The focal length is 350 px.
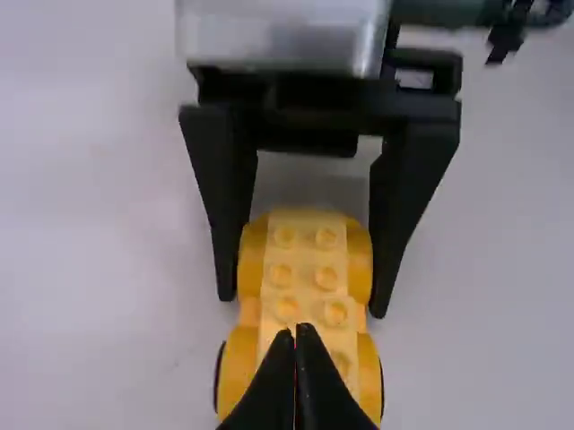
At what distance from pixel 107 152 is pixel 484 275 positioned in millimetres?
222

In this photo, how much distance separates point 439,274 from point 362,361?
79 millimetres

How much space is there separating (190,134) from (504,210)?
173 millimetres

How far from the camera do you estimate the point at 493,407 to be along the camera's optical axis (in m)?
0.14

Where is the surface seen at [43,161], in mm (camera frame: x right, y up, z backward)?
(-148, 34, -205)

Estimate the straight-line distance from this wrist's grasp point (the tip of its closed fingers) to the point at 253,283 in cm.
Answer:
4.6

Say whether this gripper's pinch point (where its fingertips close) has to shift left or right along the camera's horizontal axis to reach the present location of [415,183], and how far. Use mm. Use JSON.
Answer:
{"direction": "right", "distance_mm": 43}

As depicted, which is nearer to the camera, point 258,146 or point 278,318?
point 278,318

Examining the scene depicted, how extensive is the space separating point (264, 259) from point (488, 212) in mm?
135

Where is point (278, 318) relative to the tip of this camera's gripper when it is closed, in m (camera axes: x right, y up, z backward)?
(-0.006, 0.001, -0.024)

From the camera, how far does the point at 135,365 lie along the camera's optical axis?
14.8 cm

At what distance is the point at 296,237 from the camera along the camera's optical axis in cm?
13.9

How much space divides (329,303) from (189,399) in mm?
74

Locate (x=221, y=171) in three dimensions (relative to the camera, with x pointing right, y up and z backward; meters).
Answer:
(-0.027, 0.017, -0.129)

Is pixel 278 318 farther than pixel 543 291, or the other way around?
pixel 543 291

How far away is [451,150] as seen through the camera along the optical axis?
12.0cm

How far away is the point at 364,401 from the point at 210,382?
68 mm

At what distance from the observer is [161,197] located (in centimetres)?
19.3

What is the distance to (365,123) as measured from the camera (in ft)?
0.42

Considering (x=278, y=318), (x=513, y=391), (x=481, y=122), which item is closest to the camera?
(x=278, y=318)

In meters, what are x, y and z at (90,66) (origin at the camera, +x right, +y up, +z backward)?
(-0.148, 0.110, -0.251)

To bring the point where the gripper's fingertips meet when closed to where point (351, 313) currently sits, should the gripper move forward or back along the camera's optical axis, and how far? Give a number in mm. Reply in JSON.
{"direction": "forward", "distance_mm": 27}

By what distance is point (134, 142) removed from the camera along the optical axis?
0.21 metres

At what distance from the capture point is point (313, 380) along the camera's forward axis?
0.210 ft

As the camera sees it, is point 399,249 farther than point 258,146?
No

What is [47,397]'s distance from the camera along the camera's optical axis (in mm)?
141

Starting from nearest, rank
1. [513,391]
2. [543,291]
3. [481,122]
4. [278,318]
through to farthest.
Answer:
1. [278,318]
2. [513,391]
3. [543,291]
4. [481,122]
